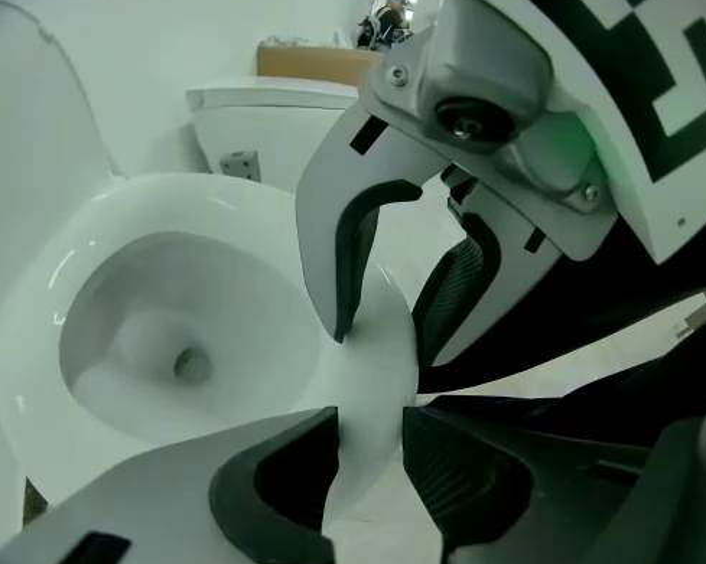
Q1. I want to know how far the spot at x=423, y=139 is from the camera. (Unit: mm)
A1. Approx. 75 millimeters

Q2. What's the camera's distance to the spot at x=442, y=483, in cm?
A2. Approx. 5.7 centimeters

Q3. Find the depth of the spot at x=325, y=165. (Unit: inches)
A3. Approx. 3.8 inches

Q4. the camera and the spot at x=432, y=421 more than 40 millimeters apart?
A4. Yes

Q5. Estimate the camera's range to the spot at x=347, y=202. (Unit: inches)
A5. Approx. 3.9 inches

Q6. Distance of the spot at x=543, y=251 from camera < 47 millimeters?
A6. No

